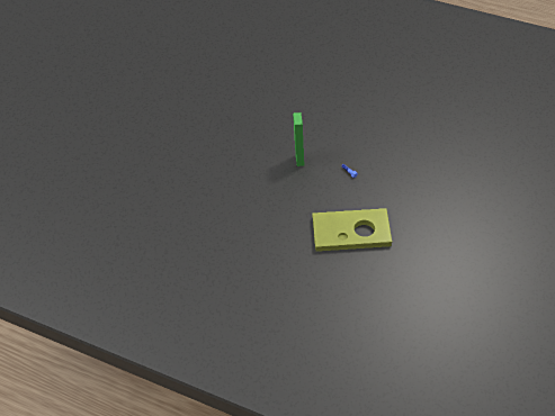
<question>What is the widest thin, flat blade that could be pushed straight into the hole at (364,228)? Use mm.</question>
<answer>22 mm</answer>
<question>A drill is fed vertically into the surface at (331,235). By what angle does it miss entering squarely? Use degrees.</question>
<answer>1 degree</answer>
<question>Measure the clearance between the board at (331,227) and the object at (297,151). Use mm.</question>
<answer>73 mm</answer>
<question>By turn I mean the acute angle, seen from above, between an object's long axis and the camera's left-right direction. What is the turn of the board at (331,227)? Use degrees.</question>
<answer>2 degrees</answer>
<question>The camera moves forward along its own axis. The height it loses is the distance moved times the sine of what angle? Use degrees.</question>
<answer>50 degrees</answer>
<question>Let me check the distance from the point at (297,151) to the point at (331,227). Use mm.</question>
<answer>99 mm</answer>
